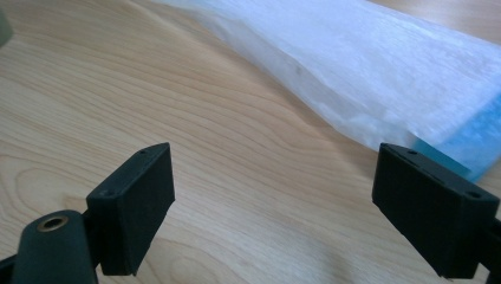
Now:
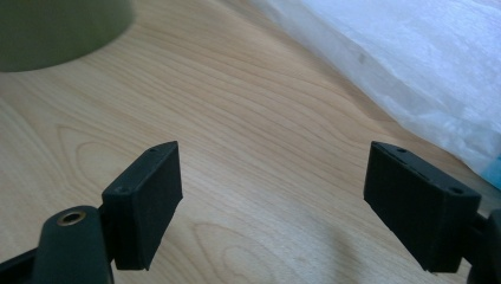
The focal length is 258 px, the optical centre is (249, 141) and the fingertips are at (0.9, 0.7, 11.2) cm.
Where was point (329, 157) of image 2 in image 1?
[272, 164]
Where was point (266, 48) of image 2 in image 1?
[214, 65]
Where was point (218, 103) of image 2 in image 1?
[167, 120]
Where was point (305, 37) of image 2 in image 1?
[250, 53]
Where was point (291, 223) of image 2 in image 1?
[236, 229]
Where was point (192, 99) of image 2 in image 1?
[141, 119]
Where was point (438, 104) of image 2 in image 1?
[364, 108]
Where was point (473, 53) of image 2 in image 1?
[396, 63]
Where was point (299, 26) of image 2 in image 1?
[244, 43]
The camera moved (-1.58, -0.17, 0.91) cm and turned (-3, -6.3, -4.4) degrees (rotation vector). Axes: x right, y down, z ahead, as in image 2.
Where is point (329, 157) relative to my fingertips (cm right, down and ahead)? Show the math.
Same point in image 1: (272, 164)
Lens distortion: small
Without the rotation = (272, 164) rotated by (3, 6.3, 4.4) degrees = (299, 154)
Disparity in x = 299 − 329 = -30 px
Pixels from centre = 299 − 249 = 50 px
Depth = (focal length × move right − pixels from centre × move ahead) / disparity = (258 × (-1.58) − 50 × 0.91) / (-30) = (-407.64 − 45.5) / (-30) = -453.14 / (-30) = 15.1 cm
Right of the camera = (x − centre x) × depth / focal length = (329 − 249) × 15.1 / 258 = 4.7 cm
Down from the camera = (y − centre y) × depth / focal length = (157 − 141) × 15.1 / 258 = 0.9 cm
Offset = (right, down, depth) − fingertips = (4.7, 0.9, 15.1) − (0.9, 0.7, 11.2) = (3.8, 0.2, 3.9) cm
Would the fingertips close on that exact spot? no
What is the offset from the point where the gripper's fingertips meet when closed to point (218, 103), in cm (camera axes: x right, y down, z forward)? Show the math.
Same point in image 1: (167, 120)
Lens distortion: small
Without the rotation = (167, 120) rotated by (3, 6.3, 4.4) degrees = (199, 102)
Disparity in x = 199 − 218 = -19 px
Pixels from centre = 199 − 249 = -50 px
Depth = (focal length × move right − pixels from centre × move ahead) / disparity = (258 × (-1.58) − (-50) × 0.91) / (-19) = (-407.64 − (-45.5)) / (-19) = -362.14 / (-19) = 19.1 cm
Right of the camera = (x − centre x) × depth / focal length = (218 − 249) × 19.1 / 258 = -2.3 cm
Down from the camera = (y − centre y) × depth / focal length = (103 − 141) × 19.1 / 258 = -2.8 cm
Offset = (right, down, depth) − fingertips = (-2.3, -2.8, 19.1) − (0.9, 0.7, 11.2) = (-3.2, -3.5, 7.9) cm
Would the fingertips close on that exact spot? no
